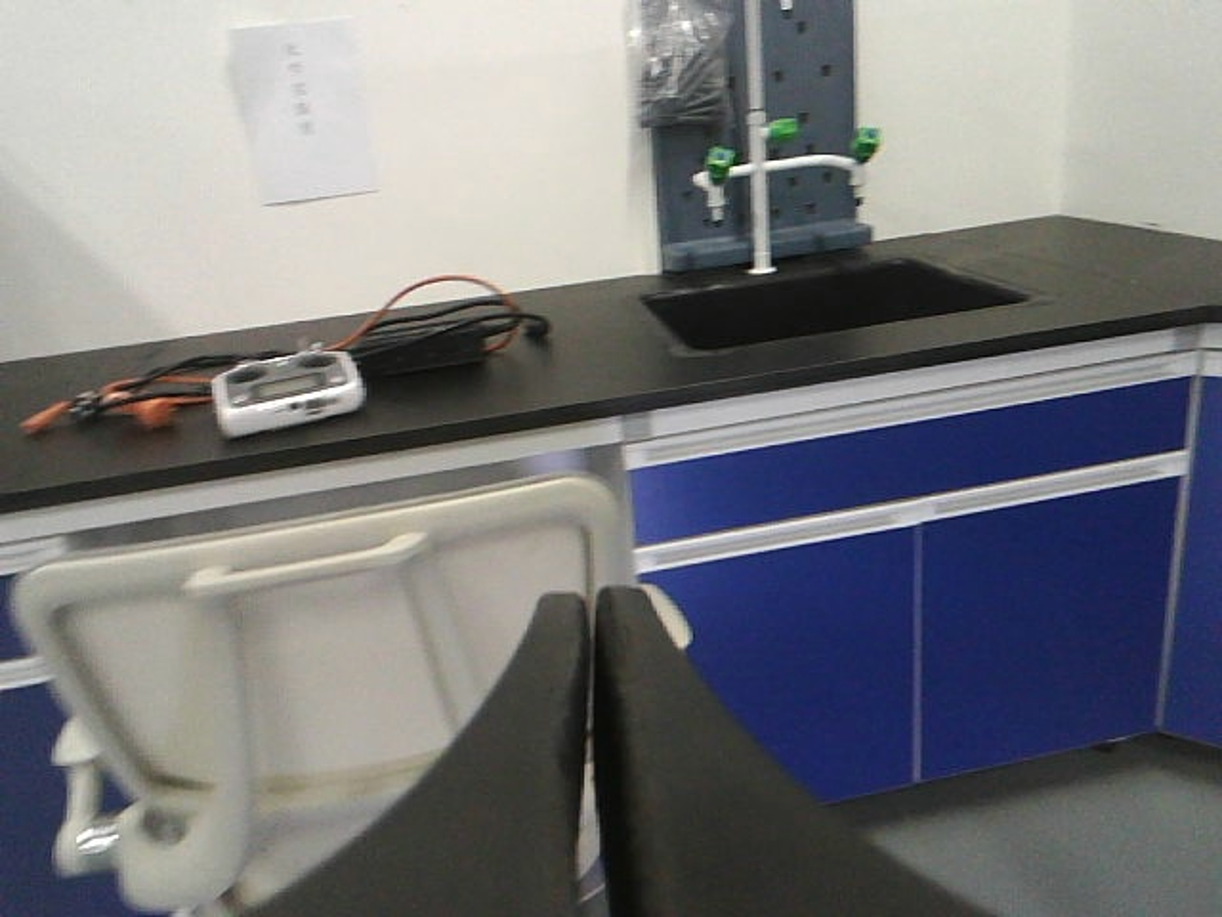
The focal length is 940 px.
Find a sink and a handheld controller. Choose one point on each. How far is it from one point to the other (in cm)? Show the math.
Sink: at (829, 302), depth ≈ 164.2 cm
Handheld controller: at (287, 390), depth ≈ 113.6 cm
Offset across the image ≈ 80.0 cm
Depth offset = 164.2 − 113.6 = 50.6 cm
Distance = √(offset across the image² + depth offset²) = √(80.0² + 50.6²) = 94.7 cm
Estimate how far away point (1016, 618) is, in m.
1.337
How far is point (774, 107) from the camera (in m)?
1.724
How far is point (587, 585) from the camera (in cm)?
72.6
